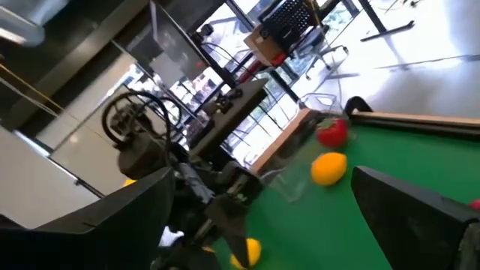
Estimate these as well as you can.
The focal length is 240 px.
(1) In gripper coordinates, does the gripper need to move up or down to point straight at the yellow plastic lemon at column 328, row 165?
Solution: Move down.
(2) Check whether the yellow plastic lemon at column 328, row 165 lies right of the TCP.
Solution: Yes
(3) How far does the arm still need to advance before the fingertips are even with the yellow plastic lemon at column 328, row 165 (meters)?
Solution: Still 0.329 meters.
